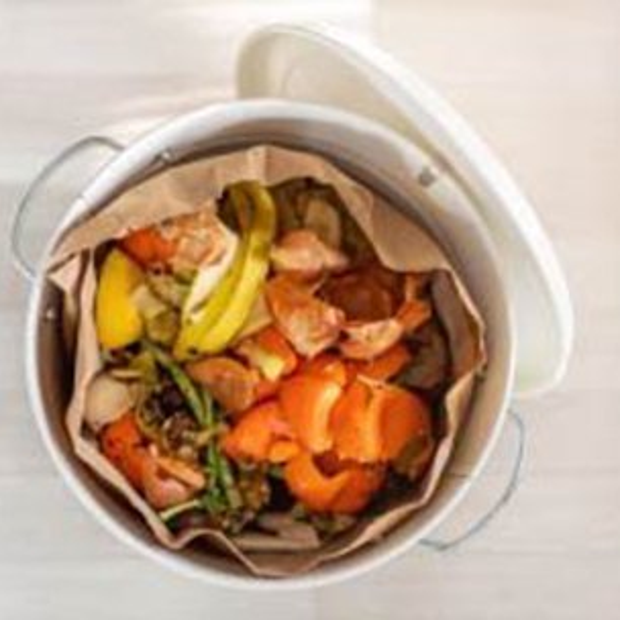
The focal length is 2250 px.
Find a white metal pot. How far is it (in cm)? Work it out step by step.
Pixel: (396, 174)
Edge pixels: (33, 410), (502, 174)
Apparent size = sqrt((502 - 33)^2 + (410 - 174)^2) = 525 px
True size ≈ 26.7 cm
Depth = focal length * true size / apparent size = 2250 * 26.7 / 525 = 114.4 cm
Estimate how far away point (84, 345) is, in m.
1.145
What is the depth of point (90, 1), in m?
1.314
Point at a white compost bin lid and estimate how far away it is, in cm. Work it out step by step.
Pixel: (449, 151)
Edge pixels: (290, 25), (572, 339)
Apparent size = sqrt((572 - 290)^2 + (339 - 25)^2) = 422 px
True size ≈ 21.4 cm
Depth = focal length * true size / apparent size = 2250 * 21.4 / 422 = 114.1 cm
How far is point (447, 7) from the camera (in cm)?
134.3
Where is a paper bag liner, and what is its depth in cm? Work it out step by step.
Pixel: (207, 194)
Edge pixels: (80, 223), (459, 427)
Apparent size = sqrt((459 - 80)^2 + (427 - 223)^2) = 430 px
True size ≈ 21.9 cm
Depth = focal length * true size / apparent size = 2250 * 21.9 / 430 = 114.6 cm
